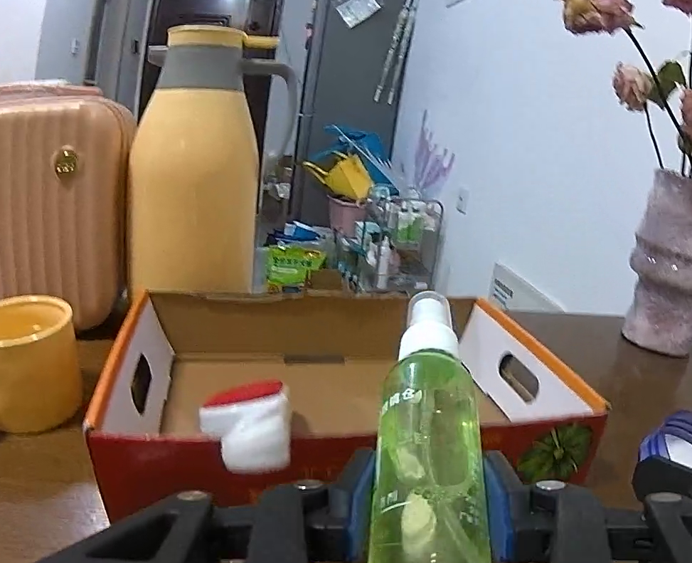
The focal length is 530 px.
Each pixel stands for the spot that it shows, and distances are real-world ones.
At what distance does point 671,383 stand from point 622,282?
57.9cm

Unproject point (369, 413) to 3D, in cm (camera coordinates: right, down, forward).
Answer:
(1.8, 11.0, 43.4)

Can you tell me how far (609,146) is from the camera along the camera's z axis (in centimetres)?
111.7

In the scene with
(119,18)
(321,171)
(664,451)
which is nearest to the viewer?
(664,451)

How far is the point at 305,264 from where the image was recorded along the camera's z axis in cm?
283.3

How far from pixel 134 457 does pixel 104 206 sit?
30.1 centimetres

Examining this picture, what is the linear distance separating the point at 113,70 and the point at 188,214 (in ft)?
12.741

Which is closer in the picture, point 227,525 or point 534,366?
point 227,525

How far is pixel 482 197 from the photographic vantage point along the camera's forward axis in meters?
1.814

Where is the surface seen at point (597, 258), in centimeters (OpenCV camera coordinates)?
(58.5, -6.4, 115.2)

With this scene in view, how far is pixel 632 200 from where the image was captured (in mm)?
1032

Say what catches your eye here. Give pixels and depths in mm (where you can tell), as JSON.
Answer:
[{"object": "yellow thermos jug", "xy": [195, 170], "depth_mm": 485}, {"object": "green spray bottle", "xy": [430, 462], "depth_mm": 125}, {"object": "red cardboard box", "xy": [334, 462]}, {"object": "pink case", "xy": [0, 198], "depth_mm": 442}, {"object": "yellow mug", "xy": [18, 362], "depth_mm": 331}]

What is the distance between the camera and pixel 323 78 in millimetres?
2935

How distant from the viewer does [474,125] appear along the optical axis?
6.289 feet

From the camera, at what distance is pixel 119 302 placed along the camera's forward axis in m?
0.555

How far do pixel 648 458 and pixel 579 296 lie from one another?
3.748ft

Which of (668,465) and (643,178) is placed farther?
(643,178)

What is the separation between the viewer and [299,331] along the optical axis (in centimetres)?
50.1
